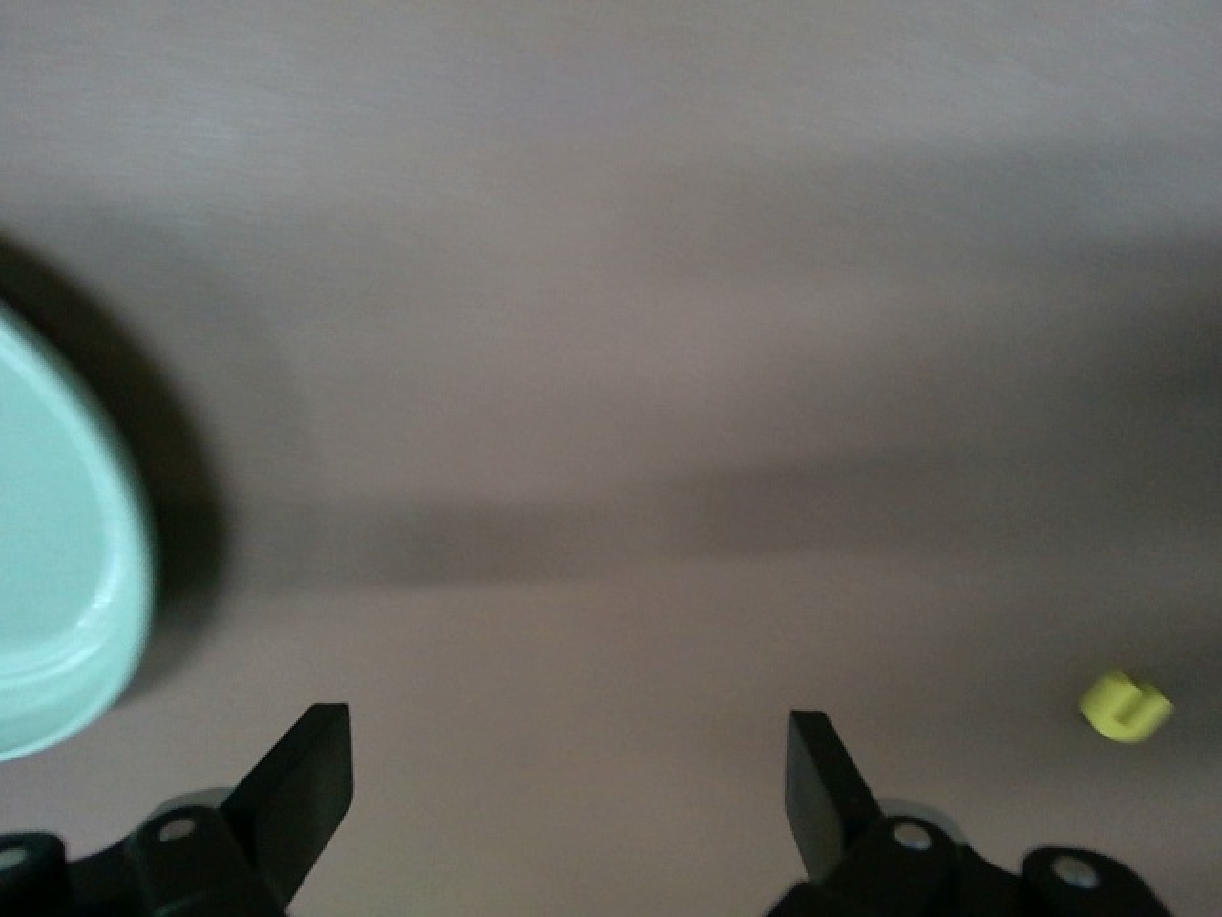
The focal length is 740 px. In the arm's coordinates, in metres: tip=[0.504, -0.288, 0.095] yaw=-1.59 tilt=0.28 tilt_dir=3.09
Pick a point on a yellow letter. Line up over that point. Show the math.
Yellow letter: at (1127, 705)
Going straight down, the gripper lands at: (589, 540)
Gap right in the image ~ 0.201 m
Gap up in the image ~ -0.071 m
Image right, in the arm's axes = (cos(yaw), sin(yaw)) = (cos(-1.59), sin(-1.59)) = (-0.019, -1.000)
Image up, in the arm's axes = (-sin(yaw), cos(yaw)) = (1.000, -0.019)
Move = gap right * image right + gap up * image up = 0.201 * (-0.019, -1.000) + (-0.071) * (1.000, -0.019) = (-0.075, -0.200) m
New position = tip + move = (0.504, -0.288) + (-0.075, -0.200) = (0.429, -0.488) m
Distance to move = sqrt((-0.075)**2 + (-0.200)**2) = 0.214 m
Lined up before moving (within 0.02 m)? 0.214 >= 0.02, so no
